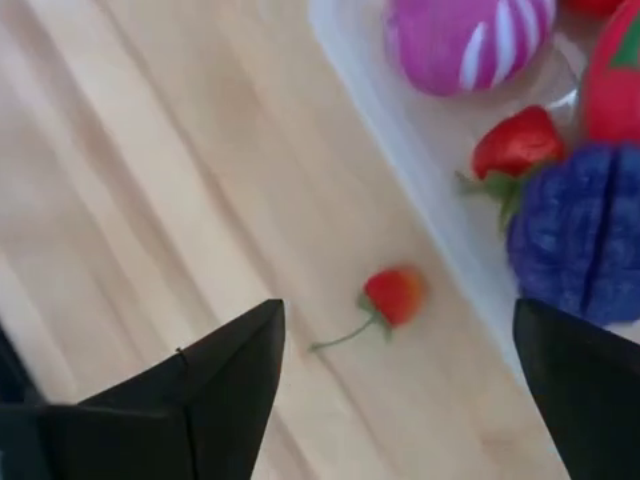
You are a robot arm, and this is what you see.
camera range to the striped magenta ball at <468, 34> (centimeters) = 12
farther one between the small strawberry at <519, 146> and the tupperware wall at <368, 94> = tupperware wall
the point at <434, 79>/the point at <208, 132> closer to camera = point at <434, 79>
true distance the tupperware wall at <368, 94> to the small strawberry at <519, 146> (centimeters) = 8
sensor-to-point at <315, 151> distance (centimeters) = 21
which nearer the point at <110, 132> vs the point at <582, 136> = point at <582, 136>
